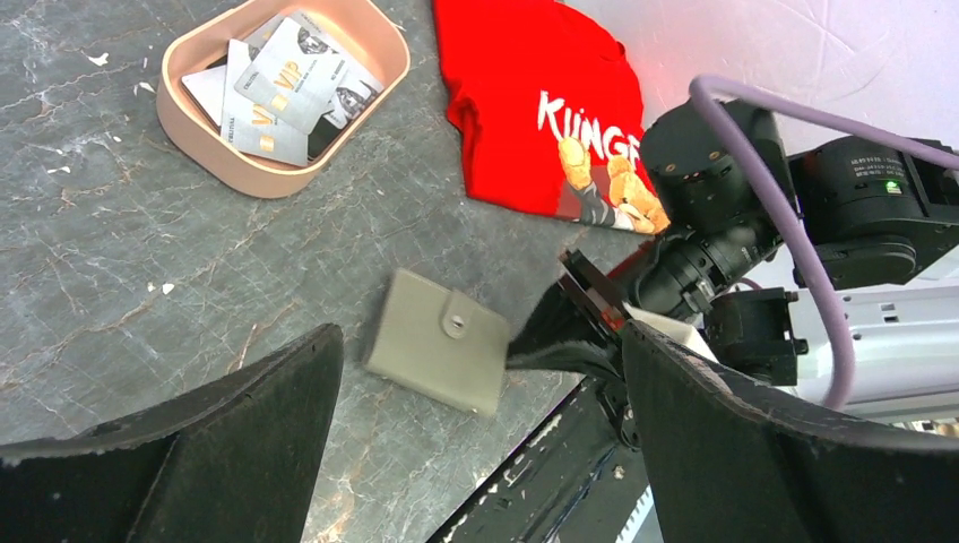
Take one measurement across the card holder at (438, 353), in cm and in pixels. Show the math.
Real size ~ 8.1 cm
Edge pixels: (424, 393), (464, 294)
Size in the image = sqrt((464 - 424)**2 + (393 - 294)**2) = 107 px
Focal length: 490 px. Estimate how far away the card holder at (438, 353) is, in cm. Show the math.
Distance = focal length * real size / size in the image = 490 * 8.1 / 107 = 37.1 cm
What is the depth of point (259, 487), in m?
0.093
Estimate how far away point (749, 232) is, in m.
0.290
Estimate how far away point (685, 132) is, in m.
0.267
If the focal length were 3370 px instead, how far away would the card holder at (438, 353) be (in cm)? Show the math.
Distance = focal length * real size / size in the image = 3370 * 8.1 / 107 = 255.1 cm
